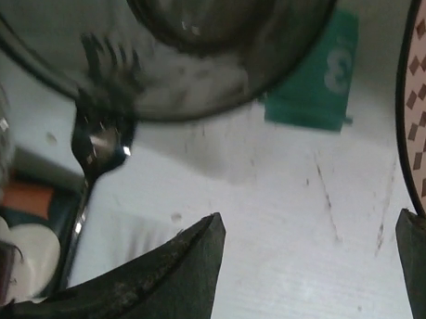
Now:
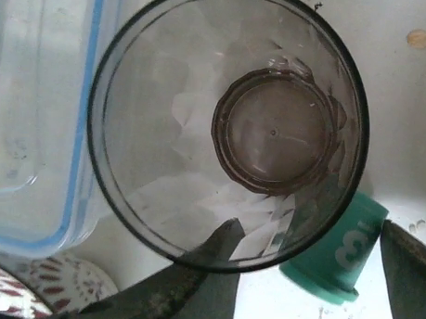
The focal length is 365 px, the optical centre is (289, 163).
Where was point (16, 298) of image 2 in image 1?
out of view
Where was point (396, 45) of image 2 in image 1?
out of view
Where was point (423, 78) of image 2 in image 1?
out of view
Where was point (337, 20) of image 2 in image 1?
out of view
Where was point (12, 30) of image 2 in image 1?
out of view
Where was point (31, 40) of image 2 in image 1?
out of view
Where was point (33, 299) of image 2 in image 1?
out of view
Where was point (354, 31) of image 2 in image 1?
out of view
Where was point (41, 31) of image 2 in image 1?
out of view
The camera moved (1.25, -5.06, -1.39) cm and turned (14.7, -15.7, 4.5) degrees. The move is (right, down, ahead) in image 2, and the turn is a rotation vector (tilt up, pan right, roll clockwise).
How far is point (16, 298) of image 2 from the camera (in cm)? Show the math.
In image 1: out of view, so can't triangulate
Depth by eye ≈ 11.3 cm
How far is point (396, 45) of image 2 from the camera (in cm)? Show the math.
In image 1: out of view, so can't triangulate
Depth by eye ≈ 13.2 cm
